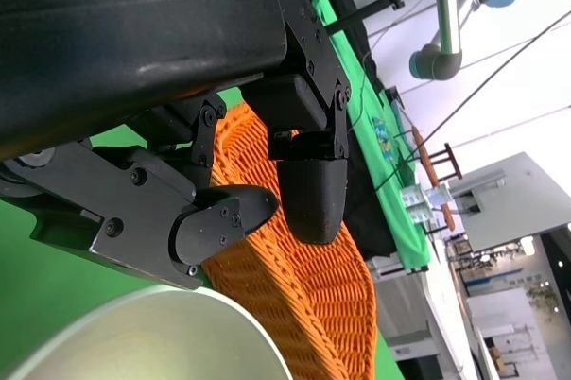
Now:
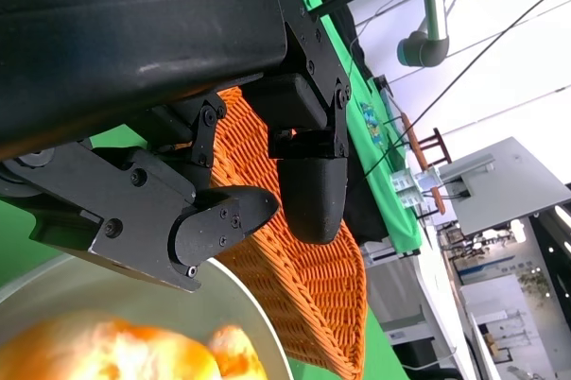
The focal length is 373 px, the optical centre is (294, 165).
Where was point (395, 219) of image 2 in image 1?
[403, 234]
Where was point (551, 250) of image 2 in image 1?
[561, 264]
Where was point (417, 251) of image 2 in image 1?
[425, 268]
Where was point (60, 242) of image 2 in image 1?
on the gripper
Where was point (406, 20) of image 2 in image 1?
[418, 32]
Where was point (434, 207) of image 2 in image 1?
[443, 223]
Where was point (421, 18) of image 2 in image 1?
[434, 31]
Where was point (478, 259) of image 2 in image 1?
[486, 271]
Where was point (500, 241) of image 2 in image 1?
[508, 254]
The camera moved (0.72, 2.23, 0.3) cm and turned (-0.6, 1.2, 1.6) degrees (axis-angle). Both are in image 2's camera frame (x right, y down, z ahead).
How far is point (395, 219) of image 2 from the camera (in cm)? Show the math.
In image 1: (403, 234)
Lens distortion: small
Corrected for the turn = (403, 234) rotated by (0.6, -1.2, -1.6) degrees = (396, 227)
Shift in y = 227 - 219 = 8 px, too small to triangulate
Depth ~ 96.3 cm
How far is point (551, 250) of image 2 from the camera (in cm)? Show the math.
In image 1: (561, 264)
Lens distortion: small
Corrected for the turn = (561, 264) rotated by (0.6, -1.2, -1.6) degrees = (551, 251)
Shift in y = 251 - 250 = 1 px, too small to triangulate
Depth ~ 464.9 cm
